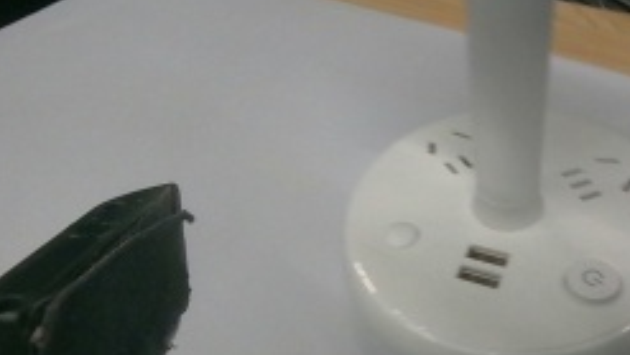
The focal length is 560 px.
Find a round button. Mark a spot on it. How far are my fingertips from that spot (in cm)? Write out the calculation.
Where the fingertips would meet: pixel (430, 210), depth ≈ 11.2 cm
Round button: pixel (593, 279), depth ≈ 16.3 cm
Forward = object depth − fingertip depth = 16.3 − 11.2 = 5.1 cm
Right of the fingertips ≈ 5.2 cm
Down from the fingertips ≈ 2.3 cm
Distance = √(forward² + right² + down²) = √(5.1² + 5.2² + 2.3²) = 7.6 cm
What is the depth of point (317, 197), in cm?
25.0
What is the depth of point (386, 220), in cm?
19.5
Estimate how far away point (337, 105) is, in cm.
30.2
